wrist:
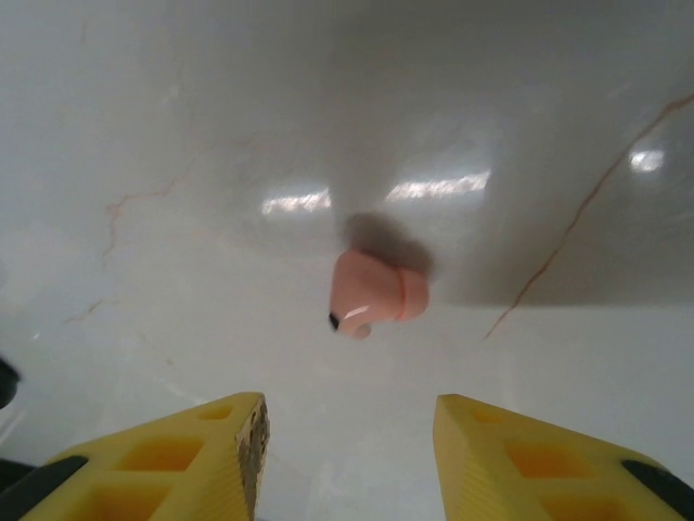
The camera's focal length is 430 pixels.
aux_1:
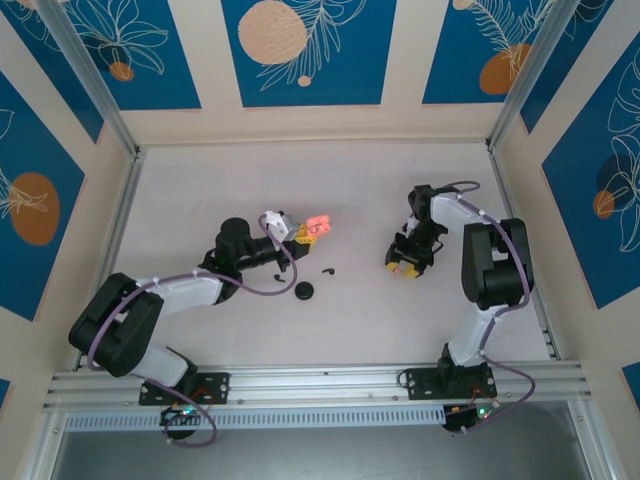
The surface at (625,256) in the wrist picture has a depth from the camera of 0.082 m.
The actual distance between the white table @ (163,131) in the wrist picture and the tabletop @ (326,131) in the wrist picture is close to 0.037 m.
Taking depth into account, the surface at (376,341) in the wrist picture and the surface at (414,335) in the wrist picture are 0.012 m apart.
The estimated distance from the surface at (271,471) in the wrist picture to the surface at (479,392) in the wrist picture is 0.151 m.
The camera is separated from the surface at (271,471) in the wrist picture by 0.229 m.
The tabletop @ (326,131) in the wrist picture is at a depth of 0.080 m.
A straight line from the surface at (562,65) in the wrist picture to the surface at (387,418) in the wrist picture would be 0.125 m long.
